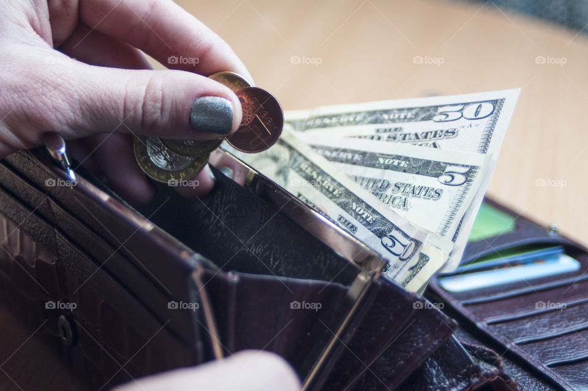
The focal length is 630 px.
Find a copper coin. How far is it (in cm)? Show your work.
Position in the image: (257, 121)
Endpoints: (252, 152), (263, 89)
Apparent size = √((263 − 252)² + (152 − 89)²) = 64 px
Physical size ≈ 2.1 cm
Distance = focal length × physical size / apparent size = 630 × 2.1 / 64 = 20.7 cm
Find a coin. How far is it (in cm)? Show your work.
Position in the image: (166, 161)
Endpoints: (133, 148), (198, 172)
Apparent size = √((198 − 133)² + (172 − 148)²) = 69 px
Physical size ≈ 2.2 cm
Distance = focal length × physical size / apparent size = 630 × 2.2 / 69 = 20.1 cm
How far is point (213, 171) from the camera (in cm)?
19.2
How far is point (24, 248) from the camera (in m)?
0.183
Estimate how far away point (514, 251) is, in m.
0.246
